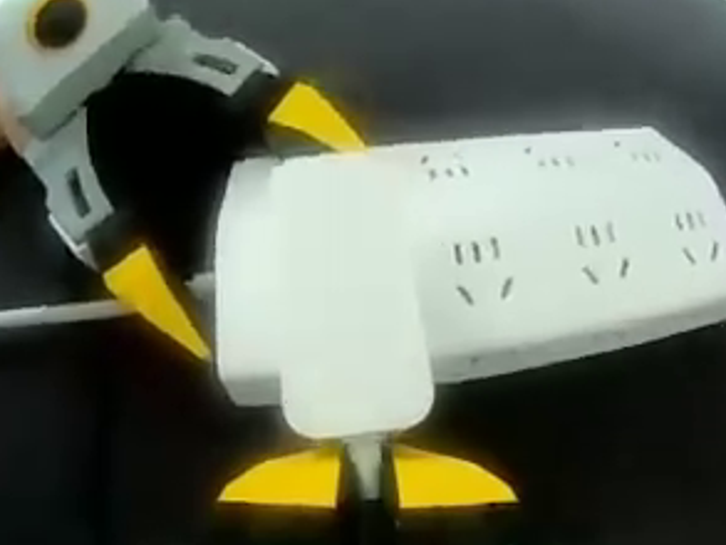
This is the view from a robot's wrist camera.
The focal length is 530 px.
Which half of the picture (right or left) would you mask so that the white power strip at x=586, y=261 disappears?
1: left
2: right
2
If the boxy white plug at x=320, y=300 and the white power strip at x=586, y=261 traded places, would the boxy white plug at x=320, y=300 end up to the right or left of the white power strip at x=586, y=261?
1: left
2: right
2
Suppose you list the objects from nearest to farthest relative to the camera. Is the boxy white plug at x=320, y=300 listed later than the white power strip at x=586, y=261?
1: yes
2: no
2
